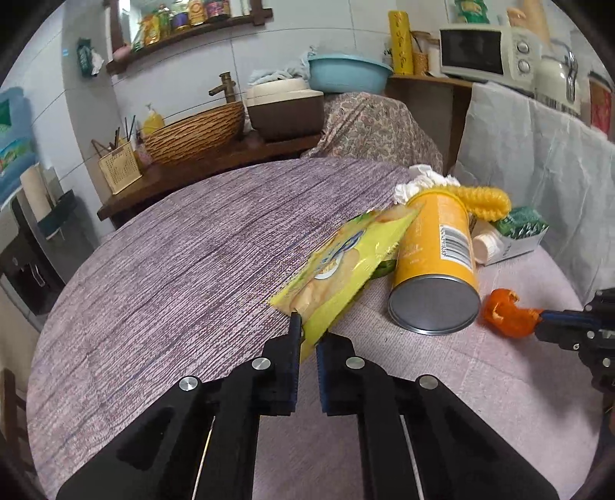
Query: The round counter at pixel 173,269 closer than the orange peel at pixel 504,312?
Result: no
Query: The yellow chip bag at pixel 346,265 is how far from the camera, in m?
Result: 0.126
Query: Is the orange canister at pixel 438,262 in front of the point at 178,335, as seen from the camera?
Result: yes
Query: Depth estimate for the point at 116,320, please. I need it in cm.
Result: 19.6
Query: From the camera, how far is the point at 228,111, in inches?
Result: 23.5
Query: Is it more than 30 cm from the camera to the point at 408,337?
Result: no
